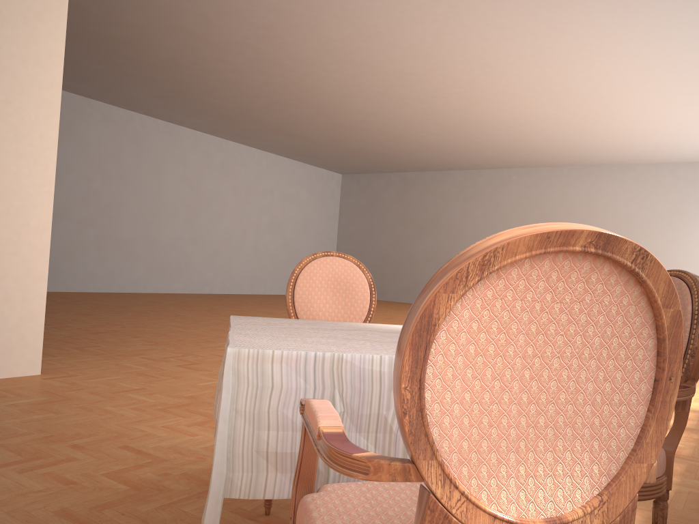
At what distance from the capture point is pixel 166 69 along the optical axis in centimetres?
1019

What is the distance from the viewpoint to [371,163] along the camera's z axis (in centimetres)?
1753

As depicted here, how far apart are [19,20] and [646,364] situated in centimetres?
428

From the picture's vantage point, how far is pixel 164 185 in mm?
14138

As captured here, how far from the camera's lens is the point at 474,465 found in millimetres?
767

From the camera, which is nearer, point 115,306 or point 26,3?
point 26,3

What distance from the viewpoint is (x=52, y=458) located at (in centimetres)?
246

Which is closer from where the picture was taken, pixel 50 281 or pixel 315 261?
pixel 315 261

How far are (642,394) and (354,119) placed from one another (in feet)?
40.2

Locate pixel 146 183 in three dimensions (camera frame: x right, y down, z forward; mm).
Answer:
(-4606, -1940, 13728)

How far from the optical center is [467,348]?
2.48 feet

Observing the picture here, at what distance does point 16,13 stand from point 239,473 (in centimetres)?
379

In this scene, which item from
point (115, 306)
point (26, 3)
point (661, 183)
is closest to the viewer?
point (26, 3)

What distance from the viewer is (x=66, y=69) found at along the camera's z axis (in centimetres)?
1057

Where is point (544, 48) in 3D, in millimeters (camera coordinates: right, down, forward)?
(2596, -2949, 8063)

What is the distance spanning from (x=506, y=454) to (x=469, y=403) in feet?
0.28

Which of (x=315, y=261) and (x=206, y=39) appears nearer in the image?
(x=315, y=261)

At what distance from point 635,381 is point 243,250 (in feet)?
52.4

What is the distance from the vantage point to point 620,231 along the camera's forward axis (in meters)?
15.1

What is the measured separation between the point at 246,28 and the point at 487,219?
414 inches

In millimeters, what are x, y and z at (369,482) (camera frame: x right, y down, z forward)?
(41, 429, 1221)

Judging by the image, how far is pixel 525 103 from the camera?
417 inches

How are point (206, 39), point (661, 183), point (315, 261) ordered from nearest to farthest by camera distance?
point (315, 261) < point (206, 39) < point (661, 183)
